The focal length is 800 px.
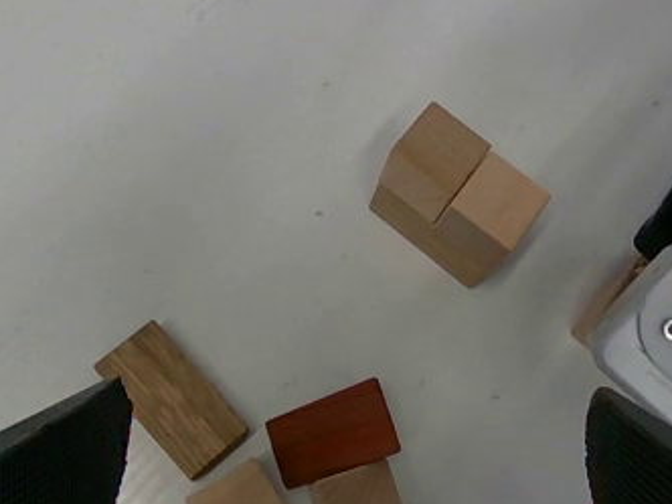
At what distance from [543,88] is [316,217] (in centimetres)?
13.4

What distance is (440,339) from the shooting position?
0.346 metres

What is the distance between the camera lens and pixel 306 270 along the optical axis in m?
0.348

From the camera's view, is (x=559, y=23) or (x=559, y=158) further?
(x=559, y=23)

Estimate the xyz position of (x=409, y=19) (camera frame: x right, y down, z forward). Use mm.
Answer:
(37, -114, 395)

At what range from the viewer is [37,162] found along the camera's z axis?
34.8cm

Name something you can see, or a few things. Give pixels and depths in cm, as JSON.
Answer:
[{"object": "red block", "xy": [330, 434], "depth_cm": 30.5}, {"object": "dark brown slab", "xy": [169, 395], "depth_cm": 31.1}]

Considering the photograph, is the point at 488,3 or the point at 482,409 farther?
the point at 488,3

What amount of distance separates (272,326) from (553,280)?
0.131 meters

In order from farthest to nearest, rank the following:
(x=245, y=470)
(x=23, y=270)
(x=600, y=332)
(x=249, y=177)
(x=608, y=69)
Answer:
(x=608, y=69)
(x=249, y=177)
(x=23, y=270)
(x=245, y=470)
(x=600, y=332)

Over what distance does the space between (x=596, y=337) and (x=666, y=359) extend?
0.069ft

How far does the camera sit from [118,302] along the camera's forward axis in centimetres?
33.4

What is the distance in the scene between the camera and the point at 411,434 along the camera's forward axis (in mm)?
332

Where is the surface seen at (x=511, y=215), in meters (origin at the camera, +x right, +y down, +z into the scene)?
(0.067, -0.014, 0.303)

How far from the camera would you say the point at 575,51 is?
1.318 feet

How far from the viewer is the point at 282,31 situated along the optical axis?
0.383 meters

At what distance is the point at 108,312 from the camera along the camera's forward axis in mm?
332

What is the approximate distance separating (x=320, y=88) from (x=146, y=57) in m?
0.080
